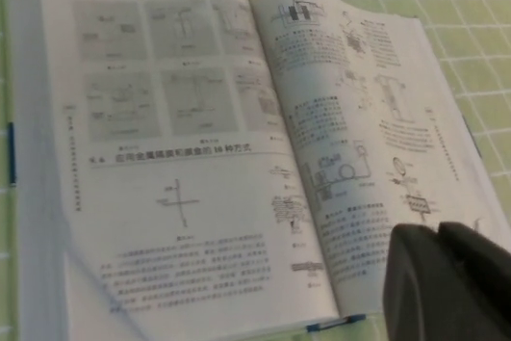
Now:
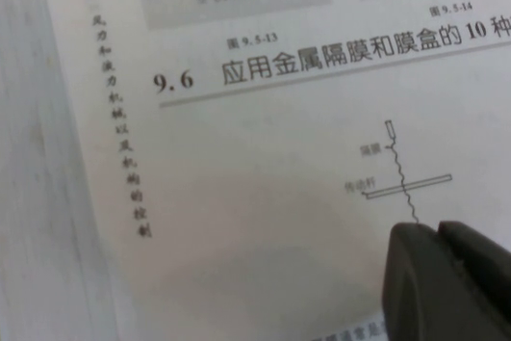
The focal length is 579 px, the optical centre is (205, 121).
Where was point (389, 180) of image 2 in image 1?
[173, 200]
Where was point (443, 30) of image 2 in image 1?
[204, 148]
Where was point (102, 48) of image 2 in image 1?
[72, 147]
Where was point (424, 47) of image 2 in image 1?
[196, 154]
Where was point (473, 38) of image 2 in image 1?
[216, 152]
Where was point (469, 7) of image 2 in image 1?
[216, 140]
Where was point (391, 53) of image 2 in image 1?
[182, 155]
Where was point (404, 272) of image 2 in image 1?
on the gripper
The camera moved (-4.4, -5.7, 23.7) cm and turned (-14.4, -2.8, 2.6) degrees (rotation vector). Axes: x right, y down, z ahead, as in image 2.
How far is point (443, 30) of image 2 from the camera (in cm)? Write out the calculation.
Same point in image 1: (204, 148)
Lens distortion: small
With the camera's turn undone = (204, 148) rotated by (14.4, 2.8, -2.6) degrees = (231, 0)
Parallax in x = 231 - 443 = -212 px
Pixels from centre = 231 - 205 = 26 px
Depth = (focal length * move right - pixels from centre * move ahead) / parallax = (579 * (-4.4) - 26 * 23.7) / (-212) = (-2547.6 - 616.2) / (-212) = -3163.8 / (-212) = 14.9 cm
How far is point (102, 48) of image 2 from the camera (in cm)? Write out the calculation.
Same point in image 1: (72, 147)
Lens distortion: small
With the camera's turn undone = (72, 147) rotated by (14.4, 2.8, -2.6) degrees = (97, 6)
Parallax in y = 6 - 48 = -42 px
Pixels from centre = 6 - 121 = -115 px
Depth = (focal length * move down - pixels from centre * move ahead) / parallax = (579 * (-5.7) - (-115) * 23.7) / (-42) = (-3300.3 - (-2725.5)) / (-42) = -574.8 / (-42) = 13.7 cm
